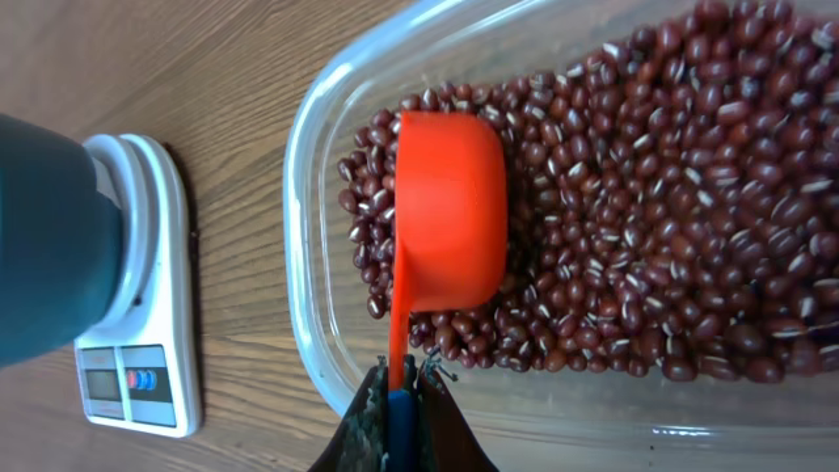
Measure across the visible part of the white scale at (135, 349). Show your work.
Actual span ≈ 21.2 cm
Edge pixels: (122, 135), (141, 431)
Span in pixels = √((141 - 122)² + (431 - 135)²) = 297 px
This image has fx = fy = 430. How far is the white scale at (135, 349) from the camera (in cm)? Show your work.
Depth = focal length × actual span / span in pixels = 430 × 21.2 / 297 = 30.7 cm
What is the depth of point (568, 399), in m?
0.156
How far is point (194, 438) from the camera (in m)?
0.289
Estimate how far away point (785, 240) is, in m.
0.097
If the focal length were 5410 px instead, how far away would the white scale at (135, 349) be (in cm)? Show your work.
Depth = focal length × actual span / span in pixels = 5410 × 21.2 / 297 = 386.2 cm
